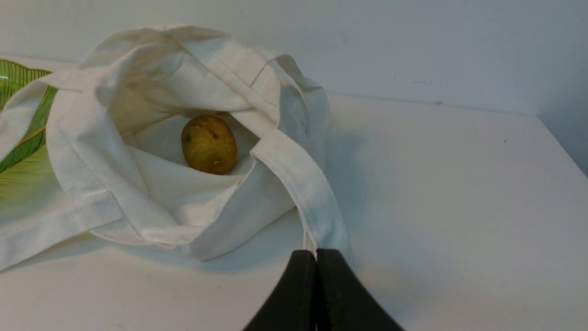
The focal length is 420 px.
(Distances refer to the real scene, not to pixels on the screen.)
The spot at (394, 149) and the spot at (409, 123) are 86 millimetres apart.
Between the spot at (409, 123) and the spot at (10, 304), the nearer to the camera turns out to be the spot at (10, 304).
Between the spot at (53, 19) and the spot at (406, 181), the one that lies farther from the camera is the spot at (53, 19).
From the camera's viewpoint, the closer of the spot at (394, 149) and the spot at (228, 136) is the spot at (228, 136).
